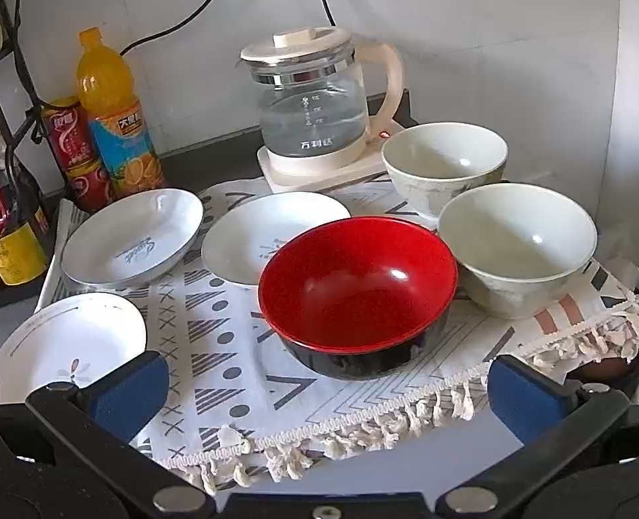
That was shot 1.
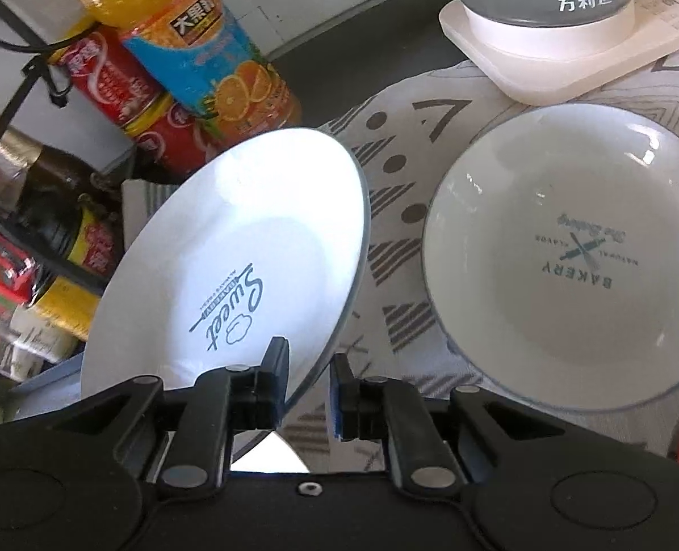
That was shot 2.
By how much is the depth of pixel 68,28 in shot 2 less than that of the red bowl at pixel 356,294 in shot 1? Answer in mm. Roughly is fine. 205 mm.
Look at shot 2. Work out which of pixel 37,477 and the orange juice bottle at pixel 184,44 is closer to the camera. Pixel 37,477.
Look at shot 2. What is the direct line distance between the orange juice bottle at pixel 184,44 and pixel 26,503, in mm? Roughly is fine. 304 mm.
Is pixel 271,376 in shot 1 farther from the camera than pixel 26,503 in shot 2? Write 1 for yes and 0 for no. 1
